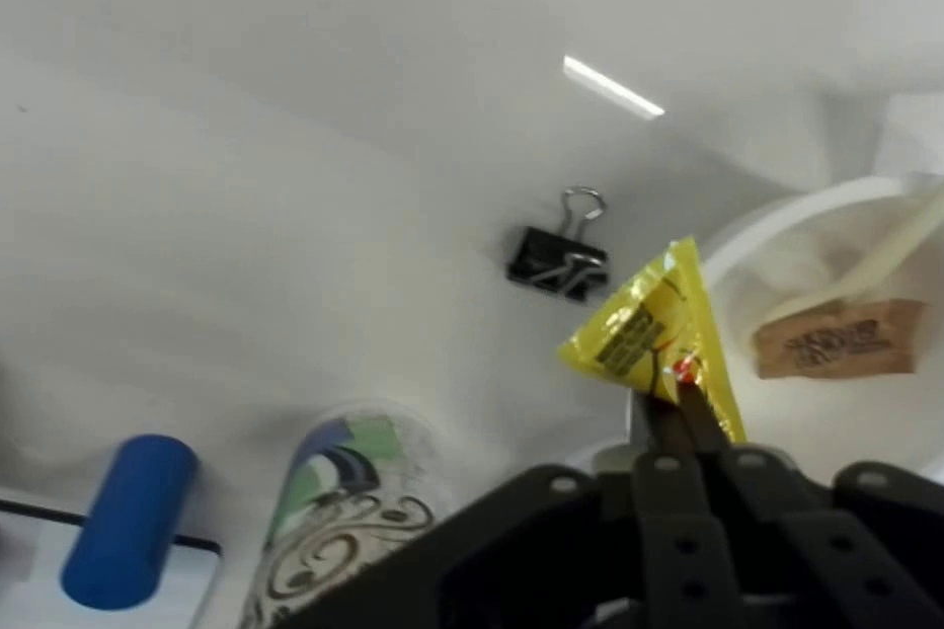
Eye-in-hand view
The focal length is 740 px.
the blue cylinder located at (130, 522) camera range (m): 0.255
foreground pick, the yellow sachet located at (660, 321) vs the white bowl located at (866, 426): yellow sachet
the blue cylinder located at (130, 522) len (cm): 6.7
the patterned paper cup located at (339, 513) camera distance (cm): 23.7
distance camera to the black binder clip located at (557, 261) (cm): 27.0
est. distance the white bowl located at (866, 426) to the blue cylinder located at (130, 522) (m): 0.289
